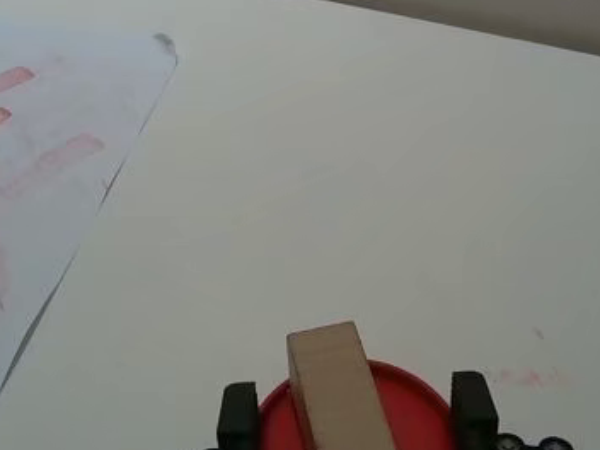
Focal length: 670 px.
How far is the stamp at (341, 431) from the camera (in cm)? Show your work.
Real size ~ 1.9 cm
Endpoints: (309, 440), (386, 419)
Apparent size = sqrt((386 - 309)**2 + (440 - 419)**2) = 80 px
Distance = focal length * real size / apparent size = 670 * 1.9 / 80 = 15.9 cm
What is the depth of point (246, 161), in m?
0.267
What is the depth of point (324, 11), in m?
0.329
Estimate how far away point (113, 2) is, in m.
0.328
